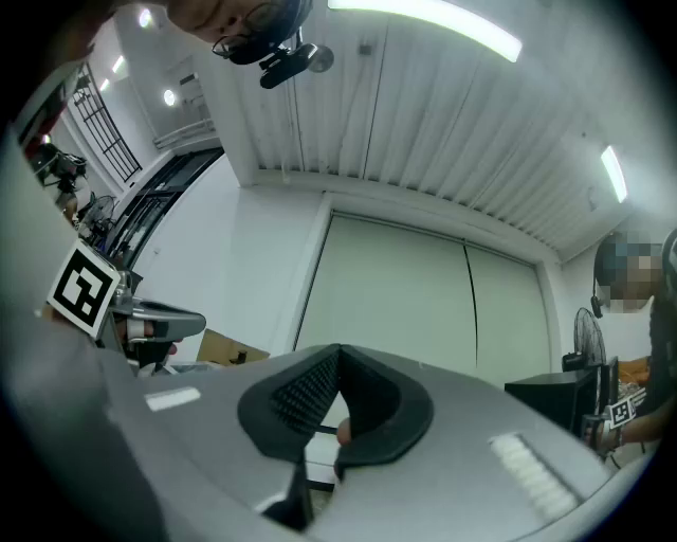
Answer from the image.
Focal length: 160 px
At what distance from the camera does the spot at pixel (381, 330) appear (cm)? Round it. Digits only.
127

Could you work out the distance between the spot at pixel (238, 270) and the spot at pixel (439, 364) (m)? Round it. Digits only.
1.95

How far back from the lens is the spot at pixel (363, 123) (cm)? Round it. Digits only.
114

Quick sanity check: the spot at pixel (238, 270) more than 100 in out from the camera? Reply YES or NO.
NO

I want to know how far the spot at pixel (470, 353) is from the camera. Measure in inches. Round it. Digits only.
46

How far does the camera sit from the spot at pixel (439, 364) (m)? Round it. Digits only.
1.14

